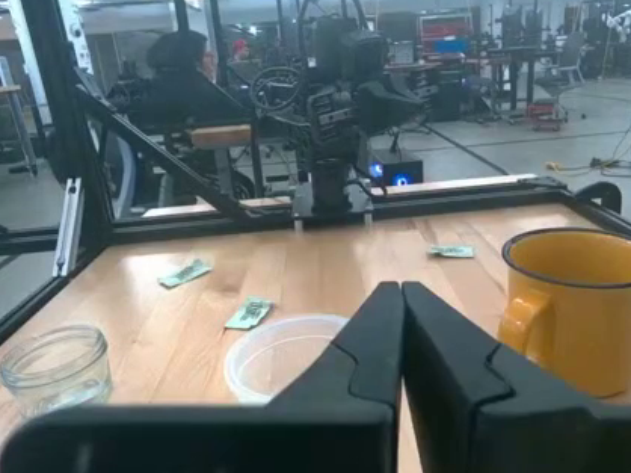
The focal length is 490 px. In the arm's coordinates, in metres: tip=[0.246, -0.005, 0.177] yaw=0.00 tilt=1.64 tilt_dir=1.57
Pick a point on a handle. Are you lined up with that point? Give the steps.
Handle: at (526, 312)
Spot straight below the gripper: below the image
Gap right in the image: about 0.092 m
Gap up in the image: about 0.196 m
Image right, in the arm's axes = (cos(yaw), sin(yaw)) = (cos(0.00), sin(0.00)) = (1.000, 0.000)
Image up, in the arm's axes = (-sin(yaw), cos(yaw)) = (0.000, 1.000)
Move = gap right * image right + gap up * image up = 0.092 * (1.000, 0.000) + 0.196 * (0.000, 1.000) = (0.092, 0.196) m
Goal = tip + move = (0.246, -0.005) + (0.092, 0.196) = (0.338, 0.191) m
Distance to move = sqrt(0.092^2 + 0.196^2) = 0.217 m
Lined up (within 0.02 m)? 0.217 >= 0.02, so no
